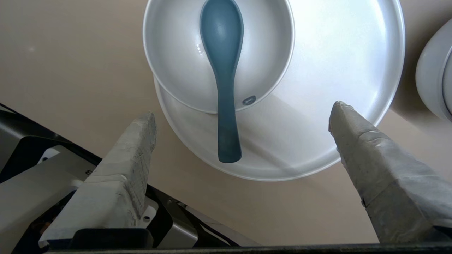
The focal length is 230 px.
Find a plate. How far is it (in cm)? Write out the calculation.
Location: (335, 53)
Opposite edges: (191, 151), (404, 29)
Apparent size = sqrt((404 - 191)^2 + (151 - 29)^2) = 245 px
Physical size ≈ 24.3 cm
Distance = focal length * physical size / apparent size = 230 * 24.3 / 245 = 22.8 cm
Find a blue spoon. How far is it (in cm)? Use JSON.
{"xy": [222, 71], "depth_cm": 20.8}
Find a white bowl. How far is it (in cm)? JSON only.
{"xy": [169, 71], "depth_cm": 21.0}
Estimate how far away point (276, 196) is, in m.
0.291
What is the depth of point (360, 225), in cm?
29.6
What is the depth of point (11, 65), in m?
0.258
